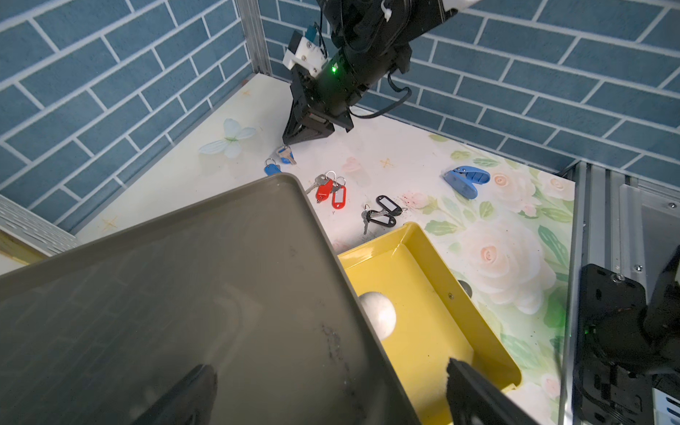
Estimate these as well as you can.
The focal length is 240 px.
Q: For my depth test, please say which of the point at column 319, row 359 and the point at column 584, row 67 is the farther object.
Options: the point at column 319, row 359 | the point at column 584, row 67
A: the point at column 584, row 67
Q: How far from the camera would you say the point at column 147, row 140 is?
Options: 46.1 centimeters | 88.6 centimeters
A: 46.1 centimeters
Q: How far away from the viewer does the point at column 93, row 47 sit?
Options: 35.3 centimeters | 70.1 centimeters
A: 35.3 centimeters
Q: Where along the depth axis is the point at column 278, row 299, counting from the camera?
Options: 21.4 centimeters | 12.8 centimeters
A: 12.8 centimeters
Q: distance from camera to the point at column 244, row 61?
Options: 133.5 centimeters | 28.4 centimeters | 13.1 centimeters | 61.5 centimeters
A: 61.5 centimeters
